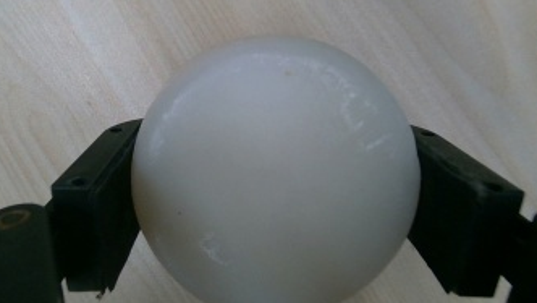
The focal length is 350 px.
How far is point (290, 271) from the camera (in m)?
0.07
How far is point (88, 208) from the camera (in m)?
0.07
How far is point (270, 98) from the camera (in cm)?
7.0
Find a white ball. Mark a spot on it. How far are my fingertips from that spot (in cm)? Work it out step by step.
Where the fingertips would meet: at (258, 135), depth ≈ 11.2 cm
White ball: at (275, 174), depth ≈ 7.1 cm
Forward = object depth − fingertip depth = 7.1 − 11.2 = -4.1 cm
Right of the fingertips ≈ 0.0 cm
Down from the fingertips ≈ 0.5 cm
Straight-line distance = √(forward² + right² + down²) = √((-4.1)² + 0.0² + 0.5²) = 4.1 cm
